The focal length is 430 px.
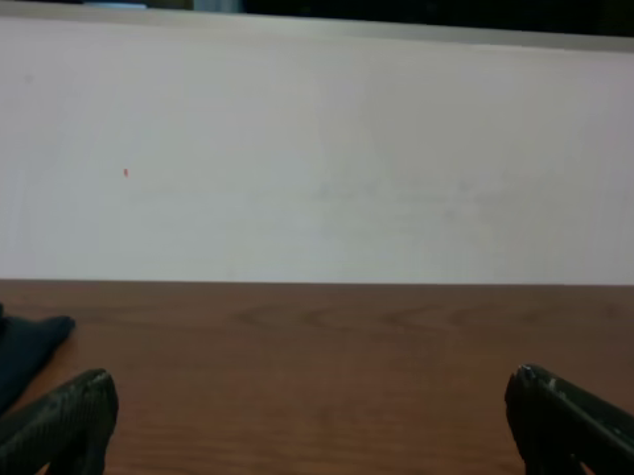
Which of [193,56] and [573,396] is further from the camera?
[193,56]

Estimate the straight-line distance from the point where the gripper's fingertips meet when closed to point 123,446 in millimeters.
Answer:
355

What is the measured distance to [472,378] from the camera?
481 millimetres

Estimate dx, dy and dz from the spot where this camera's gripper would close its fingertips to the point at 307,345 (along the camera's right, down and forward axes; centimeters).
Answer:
(-1.0, 9.8, 42.9)

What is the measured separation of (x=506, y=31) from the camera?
60.7 cm

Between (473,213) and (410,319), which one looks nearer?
(410,319)

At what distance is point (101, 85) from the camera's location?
1.836ft

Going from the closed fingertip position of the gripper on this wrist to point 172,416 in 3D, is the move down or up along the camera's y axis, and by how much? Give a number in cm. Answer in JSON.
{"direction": "down", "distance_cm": 13.7}

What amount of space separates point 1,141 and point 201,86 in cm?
28.5

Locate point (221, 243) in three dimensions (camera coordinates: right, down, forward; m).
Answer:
(-0.144, 0.009, 0.646)

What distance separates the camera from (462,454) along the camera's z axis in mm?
382

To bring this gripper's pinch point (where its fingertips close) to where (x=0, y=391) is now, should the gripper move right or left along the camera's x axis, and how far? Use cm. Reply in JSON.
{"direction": "left", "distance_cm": 29.6}

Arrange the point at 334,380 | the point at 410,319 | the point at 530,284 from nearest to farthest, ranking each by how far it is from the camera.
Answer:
the point at 334,380 < the point at 410,319 < the point at 530,284

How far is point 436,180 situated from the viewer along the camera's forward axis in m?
0.635

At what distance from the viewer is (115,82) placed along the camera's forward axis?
1.836ft

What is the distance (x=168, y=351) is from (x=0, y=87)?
41.2 cm

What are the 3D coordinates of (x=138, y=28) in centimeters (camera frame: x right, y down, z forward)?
(-22.8, -26.7, 54.1)

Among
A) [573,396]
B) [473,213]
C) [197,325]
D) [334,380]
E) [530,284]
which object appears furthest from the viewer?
[530,284]

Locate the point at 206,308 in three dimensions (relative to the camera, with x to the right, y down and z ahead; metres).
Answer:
(-0.152, 0.097, 0.591)

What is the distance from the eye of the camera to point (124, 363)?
0.475 m

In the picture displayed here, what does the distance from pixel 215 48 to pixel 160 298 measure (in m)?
0.350

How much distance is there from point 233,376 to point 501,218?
46.2 cm

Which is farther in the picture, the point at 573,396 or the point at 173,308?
the point at 173,308

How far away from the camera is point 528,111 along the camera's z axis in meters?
0.610

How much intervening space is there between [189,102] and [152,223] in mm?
184

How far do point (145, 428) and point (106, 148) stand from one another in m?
0.382

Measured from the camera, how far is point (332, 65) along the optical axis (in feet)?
1.874
